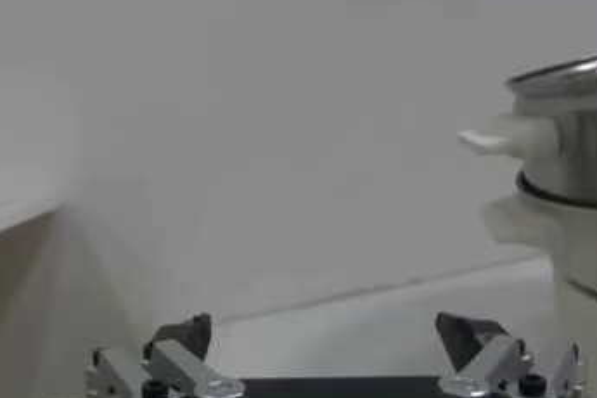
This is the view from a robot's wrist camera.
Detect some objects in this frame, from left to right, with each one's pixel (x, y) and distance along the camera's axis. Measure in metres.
white plastic part: [509, 220], 0.365 m
white plastic part: [519, 137], 0.330 m

